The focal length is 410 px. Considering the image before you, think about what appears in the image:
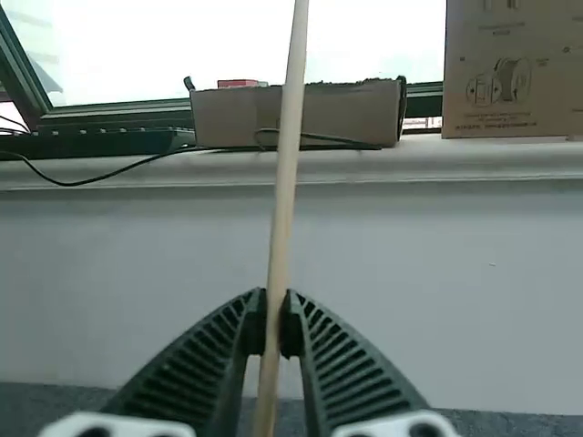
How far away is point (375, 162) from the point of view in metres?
0.34

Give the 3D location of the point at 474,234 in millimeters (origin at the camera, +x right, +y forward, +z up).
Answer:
(157, 376, -14)

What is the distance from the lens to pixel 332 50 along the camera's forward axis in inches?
25.96

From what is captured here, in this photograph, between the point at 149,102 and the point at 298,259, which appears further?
the point at 149,102

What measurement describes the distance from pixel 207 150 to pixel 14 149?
19.2 centimetres

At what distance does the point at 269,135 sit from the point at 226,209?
0.09m

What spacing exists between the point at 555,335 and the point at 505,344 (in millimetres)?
45

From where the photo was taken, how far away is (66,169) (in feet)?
1.25

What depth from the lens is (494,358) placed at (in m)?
0.40

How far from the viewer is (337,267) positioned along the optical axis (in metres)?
0.41

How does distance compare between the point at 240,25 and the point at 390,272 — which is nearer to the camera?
the point at 390,272

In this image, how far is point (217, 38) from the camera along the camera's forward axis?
2.217ft

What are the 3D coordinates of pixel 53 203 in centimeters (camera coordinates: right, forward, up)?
(-26.1, 43.2, 1.6)

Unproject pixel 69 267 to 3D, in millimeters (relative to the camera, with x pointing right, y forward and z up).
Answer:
(-254, 450, -53)

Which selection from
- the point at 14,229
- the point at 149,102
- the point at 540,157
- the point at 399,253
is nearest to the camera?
the point at 540,157

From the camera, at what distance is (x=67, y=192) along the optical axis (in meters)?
0.43

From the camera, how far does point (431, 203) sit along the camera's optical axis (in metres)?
0.38

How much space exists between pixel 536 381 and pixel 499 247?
14.1 centimetres

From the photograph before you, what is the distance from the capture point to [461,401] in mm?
417

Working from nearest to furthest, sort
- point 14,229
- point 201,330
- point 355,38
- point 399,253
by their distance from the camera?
point 201,330 → point 399,253 → point 14,229 → point 355,38

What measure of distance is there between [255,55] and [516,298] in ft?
1.74

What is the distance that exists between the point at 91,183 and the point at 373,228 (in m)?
0.27

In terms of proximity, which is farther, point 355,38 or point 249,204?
point 355,38
